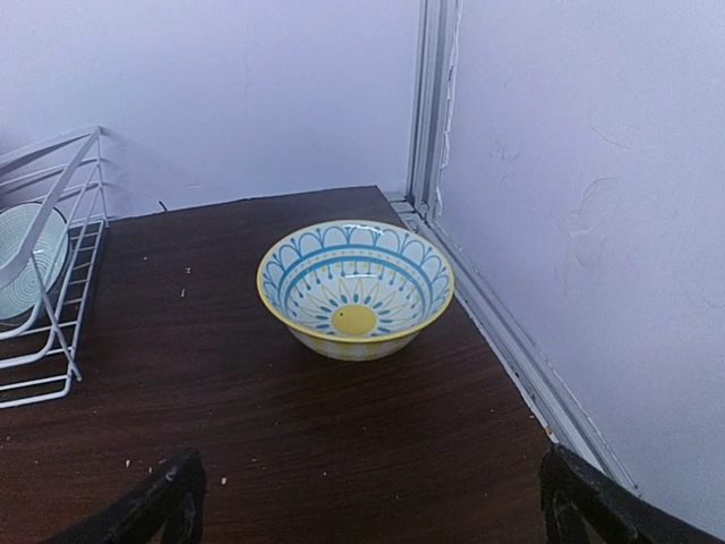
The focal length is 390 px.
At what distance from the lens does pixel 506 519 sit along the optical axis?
0.527ft

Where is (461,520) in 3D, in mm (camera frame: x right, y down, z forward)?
(47, 127, 162)

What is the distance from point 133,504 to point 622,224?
0.282 m

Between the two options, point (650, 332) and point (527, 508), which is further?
point (650, 332)

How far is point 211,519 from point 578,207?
31.0 cm

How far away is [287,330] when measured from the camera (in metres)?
0.268

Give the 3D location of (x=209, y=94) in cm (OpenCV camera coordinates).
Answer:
(-17.1, -18.7, 36.1)

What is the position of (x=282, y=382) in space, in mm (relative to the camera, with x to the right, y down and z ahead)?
(-53, 71, 231)

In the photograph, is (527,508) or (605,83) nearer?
(527,508)

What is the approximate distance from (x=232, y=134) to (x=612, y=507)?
441mm

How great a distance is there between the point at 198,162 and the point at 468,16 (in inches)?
13.36

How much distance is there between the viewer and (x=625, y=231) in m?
0.214

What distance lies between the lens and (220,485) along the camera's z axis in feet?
0.561

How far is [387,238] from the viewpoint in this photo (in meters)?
0.282

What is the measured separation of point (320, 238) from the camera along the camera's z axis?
0.906 ft

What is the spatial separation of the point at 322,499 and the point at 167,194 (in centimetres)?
37.7

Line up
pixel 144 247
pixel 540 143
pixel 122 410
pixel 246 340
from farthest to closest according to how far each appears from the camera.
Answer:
pixel 144 247 > pixel 540 143 > pixel 246 340 > pixel 122 410

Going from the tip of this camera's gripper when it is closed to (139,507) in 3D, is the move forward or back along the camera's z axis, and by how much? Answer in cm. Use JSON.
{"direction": "back", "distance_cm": 3.2}

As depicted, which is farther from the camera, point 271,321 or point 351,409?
point 271,321

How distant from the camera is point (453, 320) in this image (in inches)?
11.16

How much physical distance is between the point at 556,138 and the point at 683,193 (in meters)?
0.120

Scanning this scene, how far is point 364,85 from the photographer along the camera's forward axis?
40.8 centimetres

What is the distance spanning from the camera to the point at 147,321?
0.866 feet

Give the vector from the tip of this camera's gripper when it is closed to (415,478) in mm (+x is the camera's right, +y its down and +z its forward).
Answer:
(23, 56, 90)

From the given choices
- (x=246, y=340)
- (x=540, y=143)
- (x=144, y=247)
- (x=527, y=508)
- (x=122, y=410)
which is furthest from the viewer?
(x=144, y=247)

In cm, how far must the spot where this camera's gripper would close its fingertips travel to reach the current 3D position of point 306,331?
12.0

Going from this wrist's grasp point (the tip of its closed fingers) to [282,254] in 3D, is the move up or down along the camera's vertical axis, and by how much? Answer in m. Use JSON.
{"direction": "up", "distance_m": 0.065}
